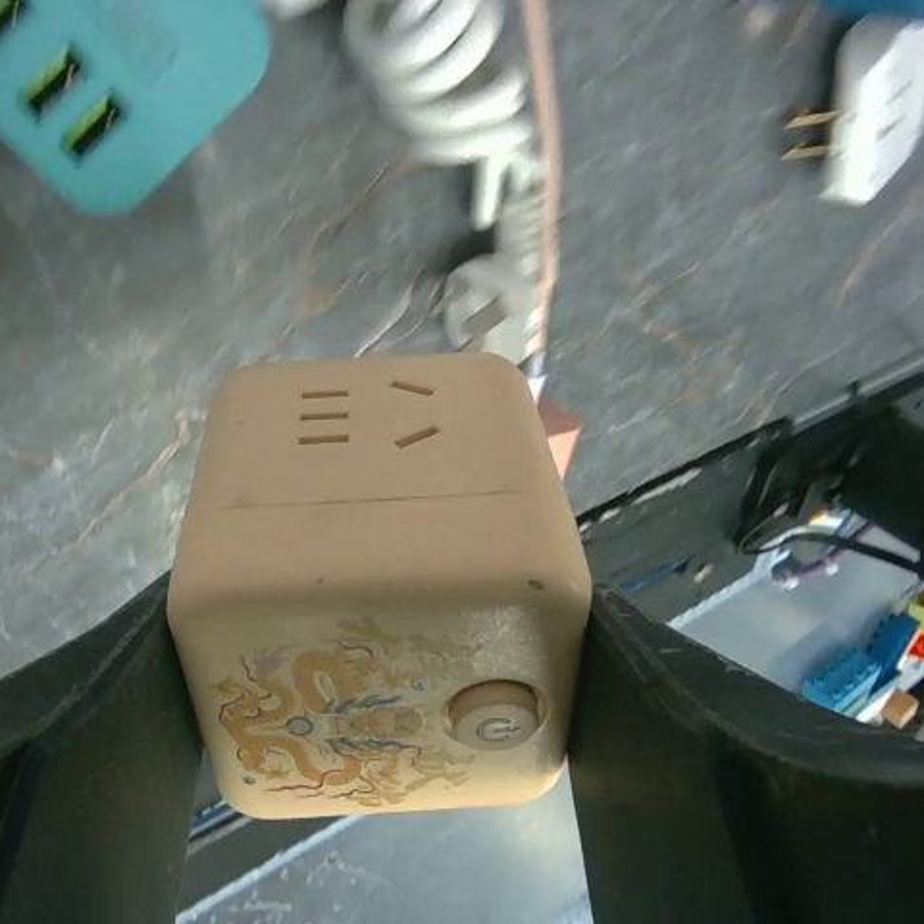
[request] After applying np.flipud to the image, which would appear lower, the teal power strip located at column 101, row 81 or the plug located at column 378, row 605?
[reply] the teal power strip
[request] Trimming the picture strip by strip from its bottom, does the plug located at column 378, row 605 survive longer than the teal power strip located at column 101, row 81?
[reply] no
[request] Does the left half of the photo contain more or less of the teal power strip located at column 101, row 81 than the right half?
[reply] more
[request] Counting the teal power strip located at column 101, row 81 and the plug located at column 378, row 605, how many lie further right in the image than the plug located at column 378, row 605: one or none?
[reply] none
